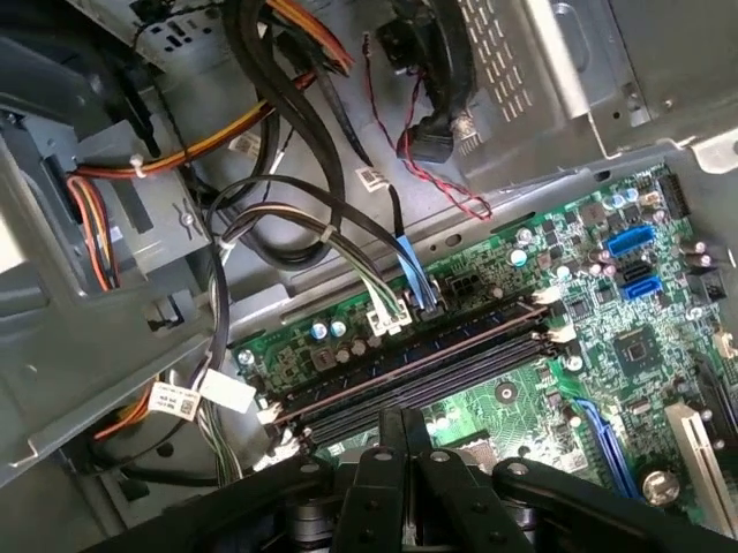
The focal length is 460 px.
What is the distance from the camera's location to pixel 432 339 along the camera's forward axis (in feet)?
0.736

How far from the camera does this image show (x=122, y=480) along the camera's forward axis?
10.25 inches

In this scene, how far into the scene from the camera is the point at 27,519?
226 millimetres

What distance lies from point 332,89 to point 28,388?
18.0 cm

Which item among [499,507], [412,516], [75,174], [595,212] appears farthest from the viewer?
[595,212]

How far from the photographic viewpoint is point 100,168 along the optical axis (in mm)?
184

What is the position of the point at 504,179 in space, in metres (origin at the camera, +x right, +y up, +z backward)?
(0.052, 0.039, -0.174)

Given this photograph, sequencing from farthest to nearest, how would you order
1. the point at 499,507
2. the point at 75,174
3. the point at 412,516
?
the point at 75,174
the point at 412,516
the point at 499,507

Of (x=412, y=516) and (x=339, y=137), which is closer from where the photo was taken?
(x=412, y=516)

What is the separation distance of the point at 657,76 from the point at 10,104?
27.3 cm

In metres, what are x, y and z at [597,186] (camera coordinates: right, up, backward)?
(0.118, 0.049, -0.234)

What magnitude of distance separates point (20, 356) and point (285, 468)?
7.7 centimetres

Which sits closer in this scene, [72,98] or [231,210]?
[72,98]

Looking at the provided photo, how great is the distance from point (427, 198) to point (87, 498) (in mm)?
251

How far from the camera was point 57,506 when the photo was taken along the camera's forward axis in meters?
0.238

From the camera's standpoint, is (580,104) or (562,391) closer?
(580,104)

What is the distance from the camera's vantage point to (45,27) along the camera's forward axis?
154 mm

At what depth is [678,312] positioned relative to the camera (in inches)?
9.23

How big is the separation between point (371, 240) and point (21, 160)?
0.601ft

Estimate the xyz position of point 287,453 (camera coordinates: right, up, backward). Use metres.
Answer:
(-0.042, -0.087, -0.230)

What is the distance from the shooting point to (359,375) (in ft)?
0.723

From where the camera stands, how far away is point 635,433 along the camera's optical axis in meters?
0.244

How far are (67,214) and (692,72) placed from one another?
0.994ft
